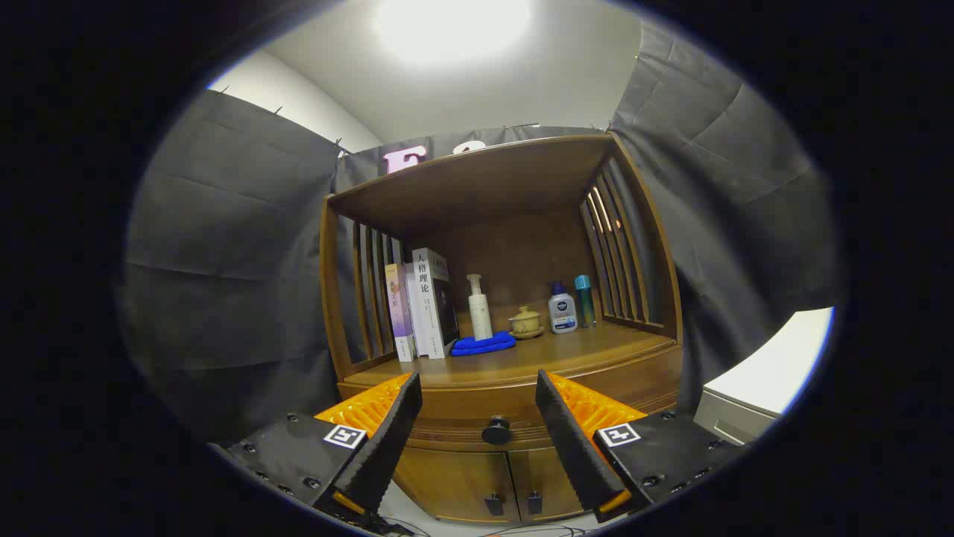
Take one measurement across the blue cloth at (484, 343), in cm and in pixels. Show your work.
Real size ~ 12.7 cm
Edges: (452, 349), (514, 338)
Apparent size = sqrt((514 - 452)**2 + (349 - 338)**2) = 63 px
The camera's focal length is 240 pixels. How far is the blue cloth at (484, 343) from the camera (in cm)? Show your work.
Depth = focal length * real size / apparent size = 240 * 12.7 / 63 = 48.4 cm
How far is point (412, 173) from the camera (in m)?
0.392
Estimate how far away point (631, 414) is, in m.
0.074
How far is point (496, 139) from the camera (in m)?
1.044
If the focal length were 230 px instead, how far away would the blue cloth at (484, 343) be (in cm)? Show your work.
Depth = focal length * real size / apparent size = 230 * 12.7 / 63 = 46.4 cm
